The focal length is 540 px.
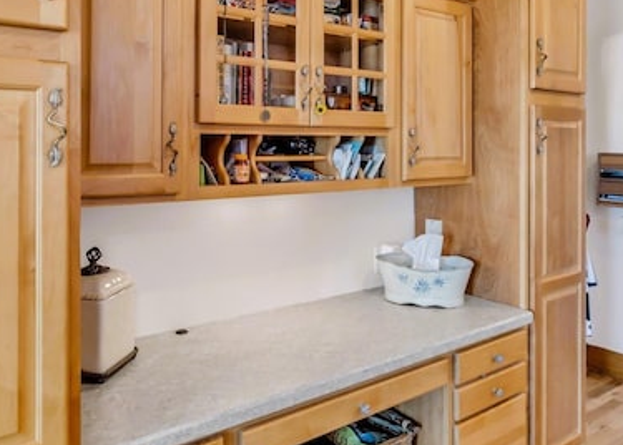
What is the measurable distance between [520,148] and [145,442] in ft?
5.55

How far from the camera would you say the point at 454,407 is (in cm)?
196

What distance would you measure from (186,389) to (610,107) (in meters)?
3.11

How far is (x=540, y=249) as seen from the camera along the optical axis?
226 centimetres

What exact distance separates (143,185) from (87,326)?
397mm

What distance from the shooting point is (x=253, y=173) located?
5.40ft

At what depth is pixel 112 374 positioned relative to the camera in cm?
145

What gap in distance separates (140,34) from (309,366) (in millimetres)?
1043

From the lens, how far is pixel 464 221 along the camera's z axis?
238 centimetres

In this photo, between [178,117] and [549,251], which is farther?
[549,251]

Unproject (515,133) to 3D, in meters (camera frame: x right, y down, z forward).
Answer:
(0.77, -0.35, 2.16)

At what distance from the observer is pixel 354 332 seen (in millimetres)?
1898

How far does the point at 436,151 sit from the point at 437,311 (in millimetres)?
610

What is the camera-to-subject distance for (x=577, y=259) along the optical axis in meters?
2.49

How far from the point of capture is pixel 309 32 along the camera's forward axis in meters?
1.69

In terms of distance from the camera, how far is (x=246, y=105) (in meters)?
1.56

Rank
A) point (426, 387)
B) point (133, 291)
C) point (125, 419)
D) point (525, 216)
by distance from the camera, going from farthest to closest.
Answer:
point (525, 216) > point (426, 387) > point (133, 291) > point (125, 419)

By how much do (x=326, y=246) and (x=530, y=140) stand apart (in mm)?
880

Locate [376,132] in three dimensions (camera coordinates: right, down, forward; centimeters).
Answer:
(22, -33, 193)

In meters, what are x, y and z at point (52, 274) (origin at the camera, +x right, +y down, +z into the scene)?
(-0.47, 0.10, 0.94)

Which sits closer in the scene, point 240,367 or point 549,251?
point 240,367

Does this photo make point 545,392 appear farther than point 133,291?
Yes

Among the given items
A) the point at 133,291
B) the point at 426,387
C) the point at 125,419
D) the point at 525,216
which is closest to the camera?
the point at 125,419
